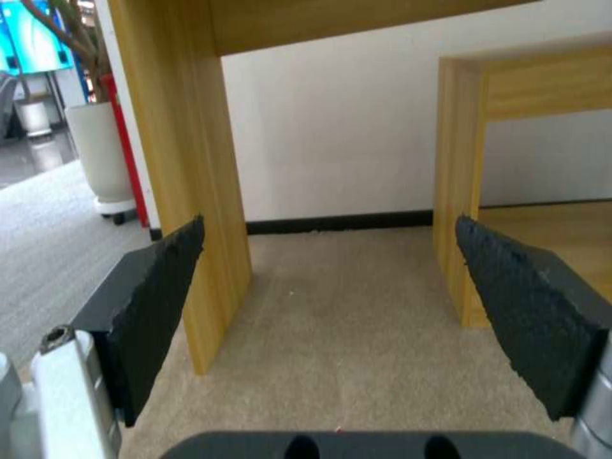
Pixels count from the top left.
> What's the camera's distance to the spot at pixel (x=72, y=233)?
1.724 m or so.
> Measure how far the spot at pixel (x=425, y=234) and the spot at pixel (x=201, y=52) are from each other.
~0.887 m
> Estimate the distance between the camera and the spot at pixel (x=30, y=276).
The spot at pixel (x=30, y=276) sits about 1.350 m away.
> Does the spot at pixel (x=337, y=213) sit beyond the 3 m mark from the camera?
No.
